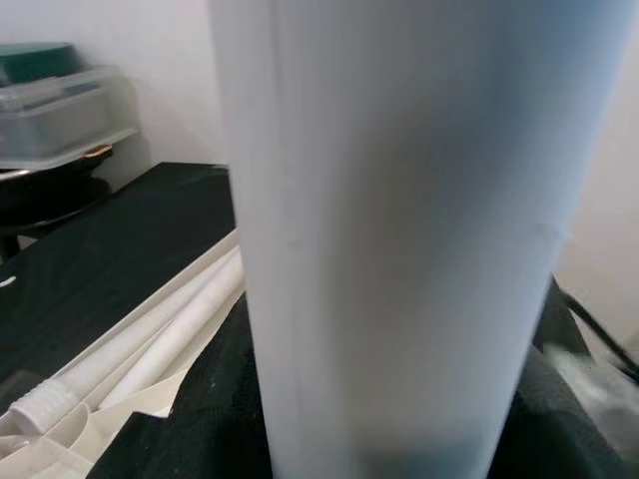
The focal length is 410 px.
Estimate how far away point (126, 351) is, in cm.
41.4
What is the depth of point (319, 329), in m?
0.060
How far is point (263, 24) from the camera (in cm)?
4.7
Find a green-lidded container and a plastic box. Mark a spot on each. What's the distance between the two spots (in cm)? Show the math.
Green-lidded container: at (38, 62), depth ≈ 72.0 cm
Plastic box: at (70, 100), depth ≈ 75.1 cm
Offset across the image ≈ 6.8 cm
Depth offset = 75.1 - 72.0 = 3.1 cm
Straight-line distance = sqrt(offset across the image^2 + depth offset^2) = sqrt(6.8^2 + 3.1^2) = 7.5 cm
